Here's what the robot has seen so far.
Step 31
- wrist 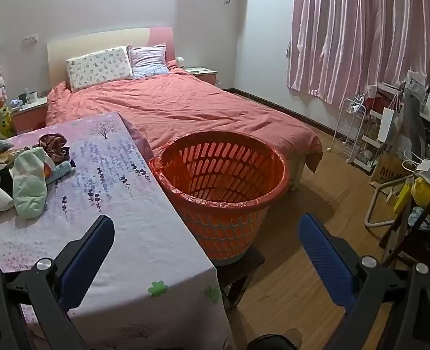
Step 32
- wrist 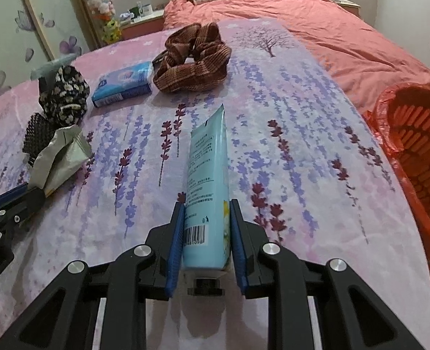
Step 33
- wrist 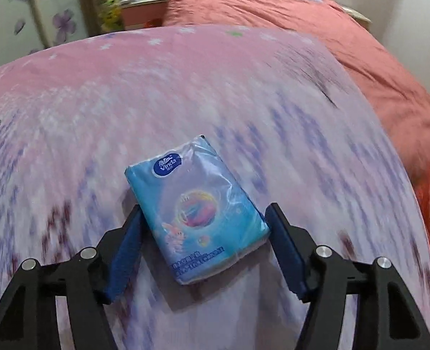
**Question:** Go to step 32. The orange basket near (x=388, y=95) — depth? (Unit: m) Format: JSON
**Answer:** {"result_m": 0.190}

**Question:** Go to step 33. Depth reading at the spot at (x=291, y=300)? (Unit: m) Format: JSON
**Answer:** {"result_m": 0.105}

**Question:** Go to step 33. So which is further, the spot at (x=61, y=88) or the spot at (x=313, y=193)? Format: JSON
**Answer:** {"result": "spot at (x=61, y=88)"}

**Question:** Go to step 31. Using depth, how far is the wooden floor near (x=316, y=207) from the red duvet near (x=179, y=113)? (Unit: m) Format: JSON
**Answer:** {"result_m": 1.016}

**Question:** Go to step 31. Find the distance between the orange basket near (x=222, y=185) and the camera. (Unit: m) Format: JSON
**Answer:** {"result_m": 0.591}

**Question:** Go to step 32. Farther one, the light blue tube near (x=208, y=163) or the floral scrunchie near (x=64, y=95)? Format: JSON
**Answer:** {"result": "floral scrunchie"}

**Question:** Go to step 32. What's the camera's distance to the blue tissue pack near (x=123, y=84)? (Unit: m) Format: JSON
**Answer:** {"result_m": 0.211}

